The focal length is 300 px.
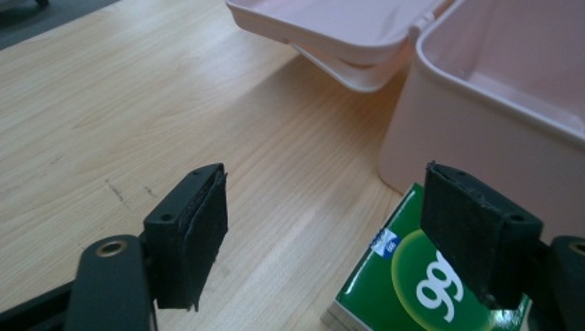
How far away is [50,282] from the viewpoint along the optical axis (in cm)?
23.4

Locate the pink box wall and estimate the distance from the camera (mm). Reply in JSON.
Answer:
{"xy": [483, 130], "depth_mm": 226}

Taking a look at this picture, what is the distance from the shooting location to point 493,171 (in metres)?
0.24

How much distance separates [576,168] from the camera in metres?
0.20

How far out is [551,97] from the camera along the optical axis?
0.39 metres

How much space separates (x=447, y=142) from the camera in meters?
0.25

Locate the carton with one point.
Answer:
(406, 293)

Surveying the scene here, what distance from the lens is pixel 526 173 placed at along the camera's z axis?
22.1 centimetres

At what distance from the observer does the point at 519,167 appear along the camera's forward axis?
22.2 cm

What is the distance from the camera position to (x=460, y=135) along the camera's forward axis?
0.790 feet
